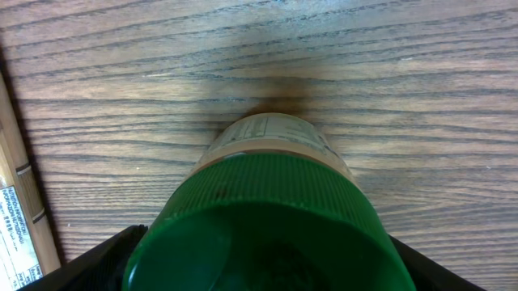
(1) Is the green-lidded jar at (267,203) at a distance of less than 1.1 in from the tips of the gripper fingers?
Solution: no
